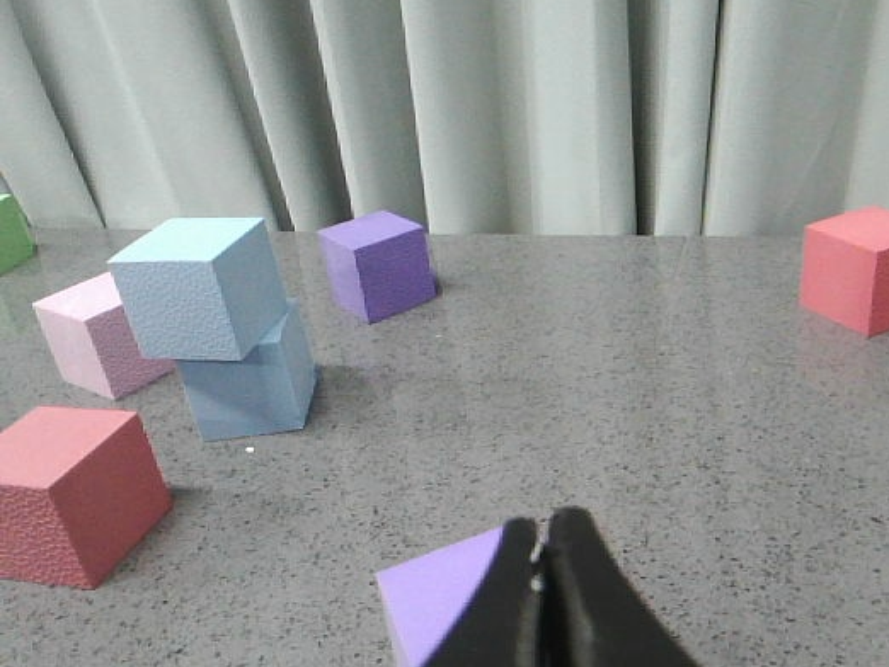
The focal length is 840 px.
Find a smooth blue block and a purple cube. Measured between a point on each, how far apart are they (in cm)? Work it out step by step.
Smooth blue block: pixel (198, 281), depth ~ 43.4 cm
Purple cube: pixel (377, 252), depth ~ 60.5 cm
Offset in the image plane ~ 6.8 cm
Depth offset = 60.5 - 43.4 = 17.1 cm
Straight-line distance = sqrt(offset in the image plane**2 + depth offset**2) = sqrt(6.8**2 + 17.1**2) = 18.4 cm
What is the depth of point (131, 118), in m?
0.815
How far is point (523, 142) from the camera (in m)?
0.755
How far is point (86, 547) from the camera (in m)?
0.389
